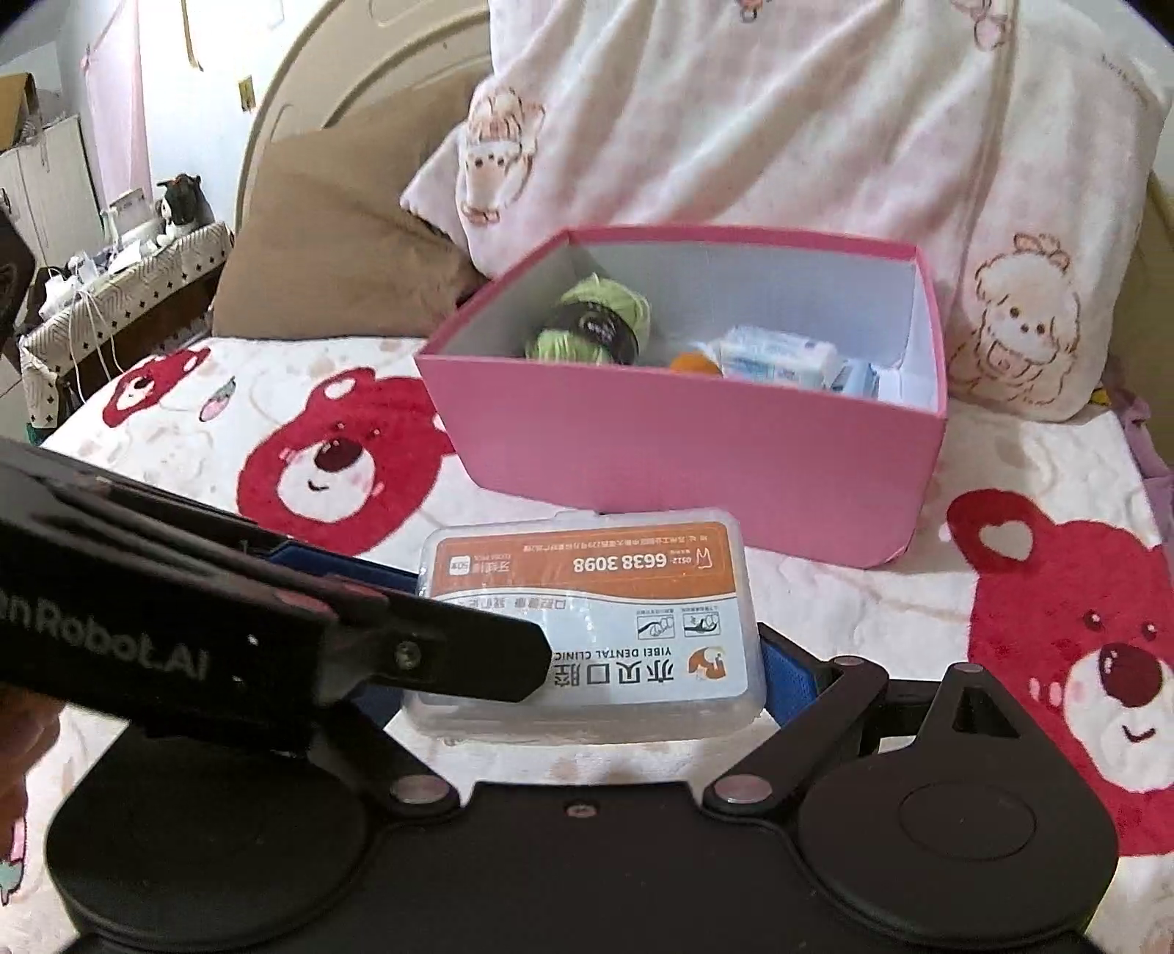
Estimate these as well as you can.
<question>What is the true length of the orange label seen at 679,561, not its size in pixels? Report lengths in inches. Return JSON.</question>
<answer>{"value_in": 2.9}</answer>
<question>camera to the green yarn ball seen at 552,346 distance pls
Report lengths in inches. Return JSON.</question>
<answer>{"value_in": 13.7}</answer>
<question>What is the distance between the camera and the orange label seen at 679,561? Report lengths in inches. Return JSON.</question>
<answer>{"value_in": 5.0}</answer>
